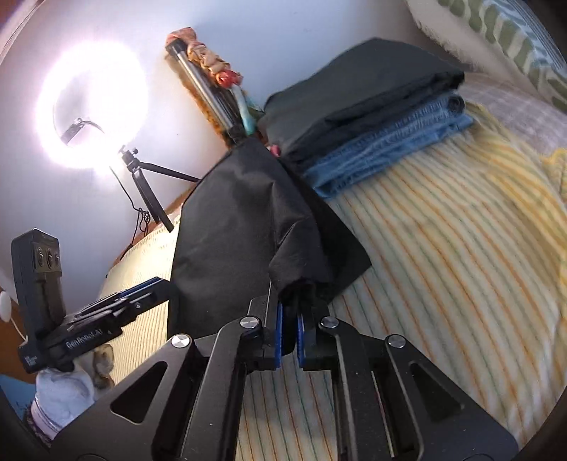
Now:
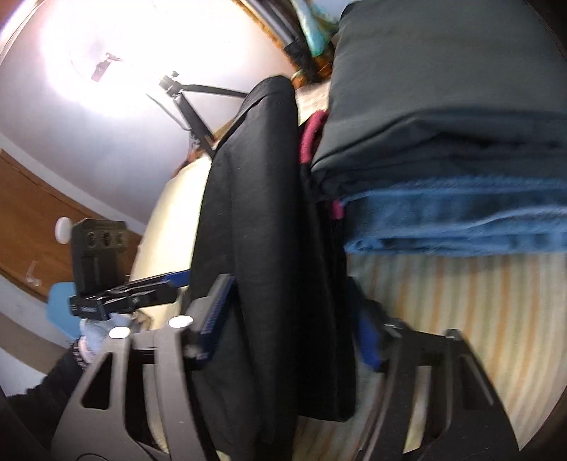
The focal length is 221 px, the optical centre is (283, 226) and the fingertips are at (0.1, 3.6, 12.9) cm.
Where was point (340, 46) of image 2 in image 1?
[270, 122]
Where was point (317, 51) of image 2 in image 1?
[250, 131]
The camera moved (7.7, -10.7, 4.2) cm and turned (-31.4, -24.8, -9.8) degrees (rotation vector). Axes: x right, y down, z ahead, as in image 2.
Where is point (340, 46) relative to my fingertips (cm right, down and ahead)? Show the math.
Same point in image 1: (270, 122)
Lens distortion: too large to triangulate
Depth by eye ≈ 14.7 cm
Right of the camera ≈ 5.2 cm
Down from the camera ≈ -16.5 cm
Offset = (right, down, depth) - fingertips = (5.2, -16.5, 14.7) - (0.1, 3.6, 12.9) = (5.1, -20.1, 1.8) cm
Between the fingers? no
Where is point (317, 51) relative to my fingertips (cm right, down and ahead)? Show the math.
Same point in image 1: (250, 131)
Lens distortion: too large to triangulate
Depth by eye ≈ 20.8 cm
Right of the camera ≈ 4.2 cm
Down from the camera ≈ -21.7 cm
Offset = (right, down, depth) - fingertips = (4.2, -21.7, 20.8) - (0.1, 3.6, 12.9) = (4.1, -25.3, 7.9) cm
Between the fingers? no
